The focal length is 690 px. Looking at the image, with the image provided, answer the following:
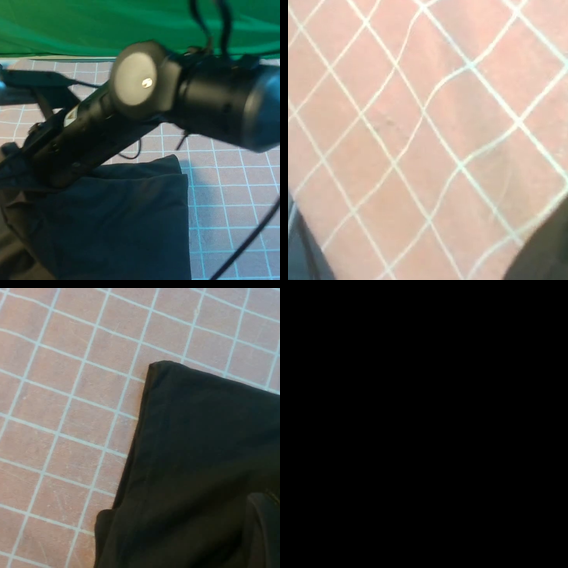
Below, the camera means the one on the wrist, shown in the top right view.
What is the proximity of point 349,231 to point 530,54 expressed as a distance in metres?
0.152

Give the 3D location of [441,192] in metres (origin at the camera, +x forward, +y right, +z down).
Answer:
(0.384, 0.007, 0.029)

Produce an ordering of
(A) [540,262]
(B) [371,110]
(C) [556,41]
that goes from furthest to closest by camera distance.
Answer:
1. (B) [371,110]
2. (C) [556,41]
3. (A) [540,262]

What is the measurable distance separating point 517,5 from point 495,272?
5.76 inches

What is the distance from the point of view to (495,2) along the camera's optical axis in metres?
0.396

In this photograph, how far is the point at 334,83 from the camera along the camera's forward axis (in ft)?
1.541

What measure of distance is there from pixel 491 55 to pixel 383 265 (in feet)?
0.436

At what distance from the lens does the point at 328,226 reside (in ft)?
1.437

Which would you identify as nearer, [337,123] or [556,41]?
[556,41]

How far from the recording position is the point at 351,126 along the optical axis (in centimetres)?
44.9

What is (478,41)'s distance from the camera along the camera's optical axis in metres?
0.396

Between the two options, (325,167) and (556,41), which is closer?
(556,41)

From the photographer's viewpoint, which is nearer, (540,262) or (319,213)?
(540,262)

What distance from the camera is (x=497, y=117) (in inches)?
14.68

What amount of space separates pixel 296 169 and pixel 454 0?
154 millimetres

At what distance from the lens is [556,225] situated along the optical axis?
11.43 inches

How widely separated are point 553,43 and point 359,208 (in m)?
0.153

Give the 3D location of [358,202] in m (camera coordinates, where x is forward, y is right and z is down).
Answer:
(0.426, -0.042, 0.038)

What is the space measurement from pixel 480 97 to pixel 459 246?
83 mm

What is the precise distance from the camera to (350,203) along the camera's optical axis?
0.430m

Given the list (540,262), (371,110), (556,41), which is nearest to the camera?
(540,262)

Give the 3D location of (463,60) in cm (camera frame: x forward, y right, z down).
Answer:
(39.9, 2.1, -4.5)

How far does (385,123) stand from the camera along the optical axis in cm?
42.9
